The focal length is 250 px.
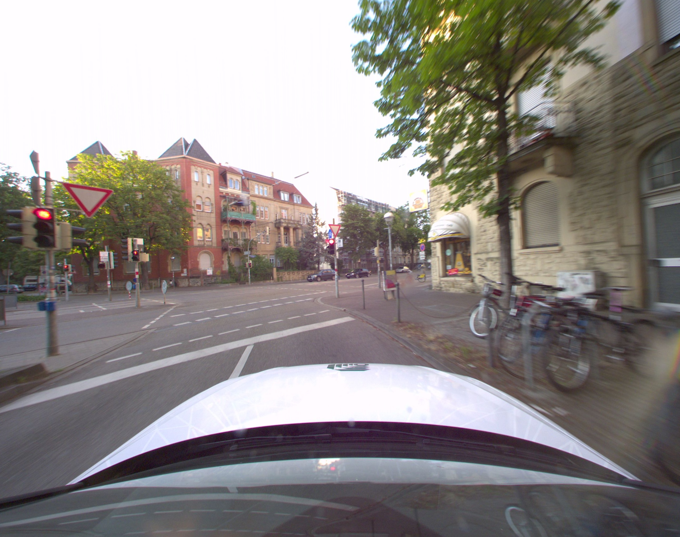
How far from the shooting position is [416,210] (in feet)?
43.4

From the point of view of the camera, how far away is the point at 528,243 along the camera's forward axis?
846 centimetres

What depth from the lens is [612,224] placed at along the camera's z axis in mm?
6143

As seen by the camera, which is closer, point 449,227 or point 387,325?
point 387,325

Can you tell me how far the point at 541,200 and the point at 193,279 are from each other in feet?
117

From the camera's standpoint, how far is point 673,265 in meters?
5.34

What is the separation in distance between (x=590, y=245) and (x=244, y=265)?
36.6m

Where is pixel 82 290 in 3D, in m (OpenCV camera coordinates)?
(-34.02, 3.00, 33.05)

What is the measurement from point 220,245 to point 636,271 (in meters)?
39.0

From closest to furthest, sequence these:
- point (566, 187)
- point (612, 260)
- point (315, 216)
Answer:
point (612, 260) < point (566, 187) < point (315, 216)

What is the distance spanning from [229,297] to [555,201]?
16387 mm

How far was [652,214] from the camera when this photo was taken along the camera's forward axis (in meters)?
5.71

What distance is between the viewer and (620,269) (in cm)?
601

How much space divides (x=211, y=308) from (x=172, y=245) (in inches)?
827

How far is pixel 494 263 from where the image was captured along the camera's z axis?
371 inches

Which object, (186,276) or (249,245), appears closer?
(186,276)

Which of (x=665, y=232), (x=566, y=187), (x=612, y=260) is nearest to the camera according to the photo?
(x=665, y=232)

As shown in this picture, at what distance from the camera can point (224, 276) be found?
34330 millimetres

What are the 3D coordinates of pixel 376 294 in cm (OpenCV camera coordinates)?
(167, 143, 1325)

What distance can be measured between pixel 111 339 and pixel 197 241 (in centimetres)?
3108

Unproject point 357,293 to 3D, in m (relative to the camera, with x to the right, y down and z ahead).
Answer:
(0.76, 1.56, 15.31)

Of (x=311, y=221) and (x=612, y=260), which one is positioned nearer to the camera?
(x=612, y=260)

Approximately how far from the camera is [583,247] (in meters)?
6.73
